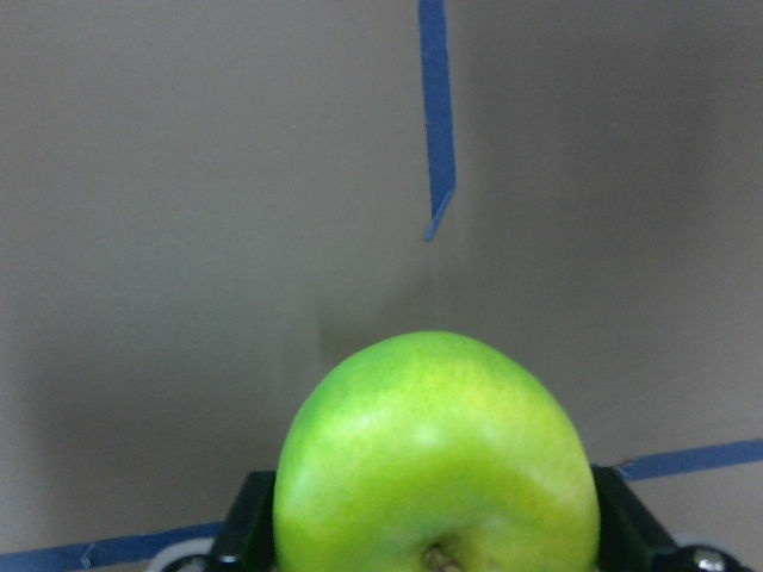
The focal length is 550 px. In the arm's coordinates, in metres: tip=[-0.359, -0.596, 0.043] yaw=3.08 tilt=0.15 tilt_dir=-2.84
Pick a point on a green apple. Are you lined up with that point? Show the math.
Green apple: at (430, 458)
Going straight down, the gripper lands at: (427, 486)
Error right in the picture ≈ -0.007 m
Error up in the picture ≈ 0.022 m
Picture right, in the arm's axes = (cos(yaw), sin(yaw)) = (cos(3.08), sin(3.08)) = (-0.998, 0.062)
Picture up, in the arm's axes = (-sin(yaw), cos(yaw)) = (-0.062, -0.998)
Move = error right × picture right + error up × picture up = -0.007 × (-0.998, 0.062) + 0.022 × (-0.062, -0.998) = (0.006, -0.022) m
Target = tip + move = (-0.359, -0.596) + (0.006, -0.022) = (-0.353, -0.618) m
Length of the move = √(0.006² + (-0.022)²) = 0.023 m
Lined up (within 0.02 m)? 0.023 ≥ 0.02, so no
